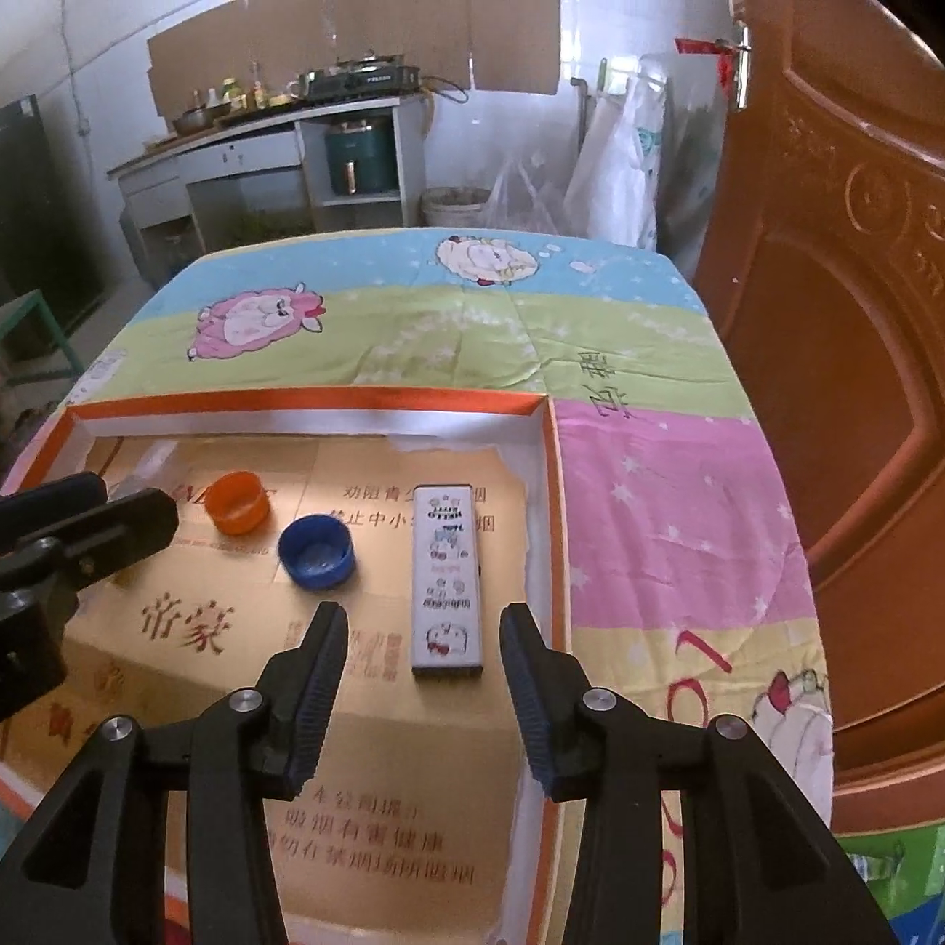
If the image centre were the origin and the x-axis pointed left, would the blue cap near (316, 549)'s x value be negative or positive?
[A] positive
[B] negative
[A] positive
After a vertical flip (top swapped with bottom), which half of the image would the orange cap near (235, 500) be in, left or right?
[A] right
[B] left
[B] left
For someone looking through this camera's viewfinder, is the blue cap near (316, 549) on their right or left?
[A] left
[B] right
[A] left
